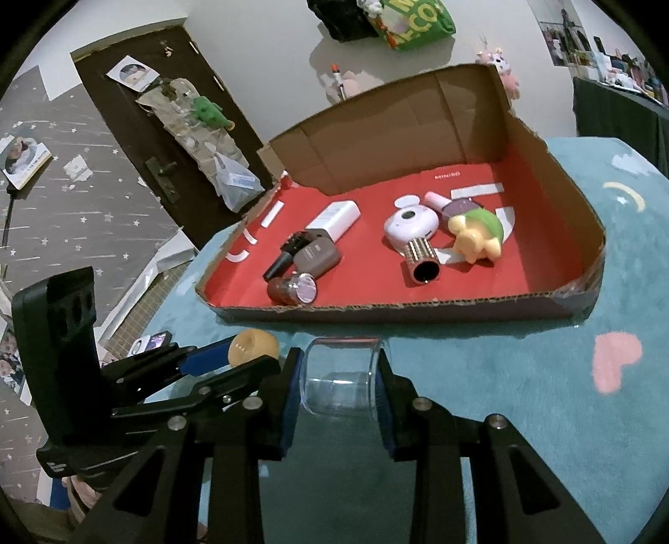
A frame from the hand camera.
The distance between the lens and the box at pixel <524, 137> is 170 millimeters.
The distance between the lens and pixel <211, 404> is 106 millimeters.
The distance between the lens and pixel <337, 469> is 122 millimeters.
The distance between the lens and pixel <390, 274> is 220 millimeters.
